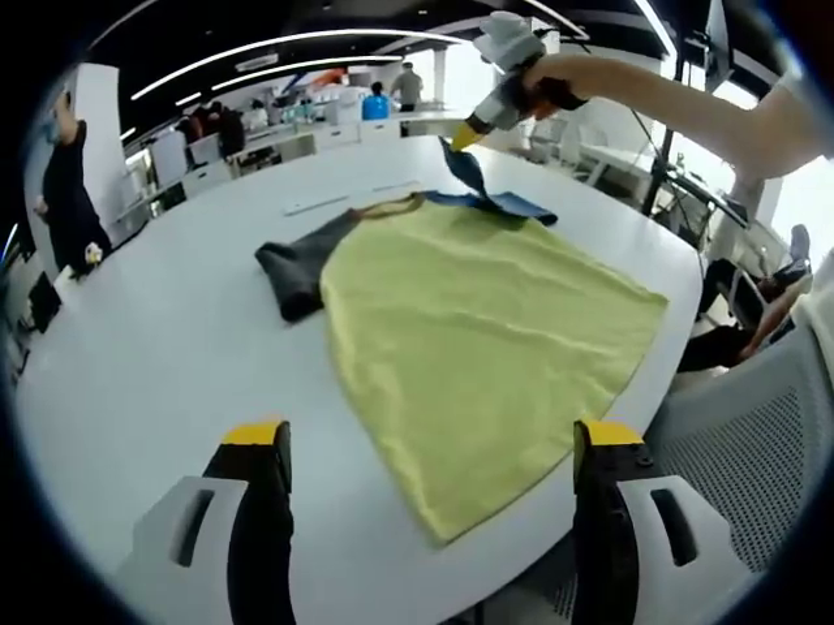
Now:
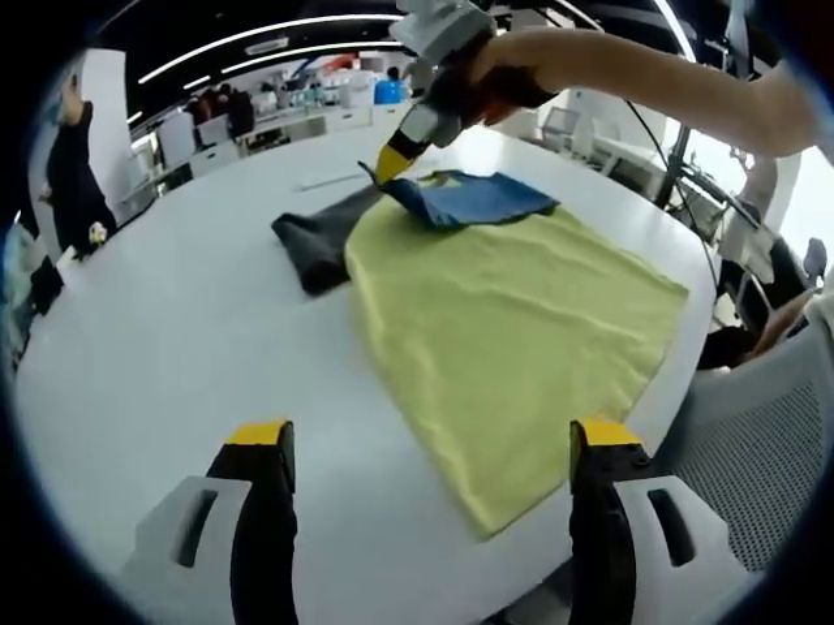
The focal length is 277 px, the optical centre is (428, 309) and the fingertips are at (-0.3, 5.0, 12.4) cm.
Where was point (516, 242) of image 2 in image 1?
[487, 263]
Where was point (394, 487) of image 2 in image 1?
[358, 499]
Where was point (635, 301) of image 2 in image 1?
[608, 315]
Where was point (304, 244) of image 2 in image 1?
[282, 272]
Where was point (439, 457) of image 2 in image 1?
[399, 474]
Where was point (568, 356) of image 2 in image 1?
[531, 376]
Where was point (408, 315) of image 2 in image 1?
[377, 341]
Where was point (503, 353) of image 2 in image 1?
[465, 375]
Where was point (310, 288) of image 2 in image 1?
[288, 316]
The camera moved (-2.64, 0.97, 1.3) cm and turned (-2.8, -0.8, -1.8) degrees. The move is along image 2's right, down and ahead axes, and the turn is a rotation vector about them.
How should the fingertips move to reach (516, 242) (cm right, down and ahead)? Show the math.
Match in image 1: (487, 263)
Lens distortion: too large to triangulate
Depth by eye ~ 30.5 cm
Right of the camera ~ 10.2 cm
Down from the camera ~ -7.7 cm
From the fingertips = (right, down, depth) - fingertips = (10.2, -7.7, 30.5) - (-0.3, 5.0, 12.4) = (10.5, -12.7, 18.1) cm
Is that point where the fingertips would close? no
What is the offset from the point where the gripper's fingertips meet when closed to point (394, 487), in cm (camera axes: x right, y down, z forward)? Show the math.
Match in image 1: (358, 499)
Lens distortion: too large to triangulate
Depth by eye ~ 13.6 cm
Right of the camera ~ -2.0 cm
Down from the camera ~ 10.4 cm
From the fingertips = (right, down, depth) - fingertips = (-2.0, 10.4, 13.6) - (-0.3, 5.0, 12.4) = (-1.7, 5.4, 1.2) cm
Is that point where the fingertips would close? no
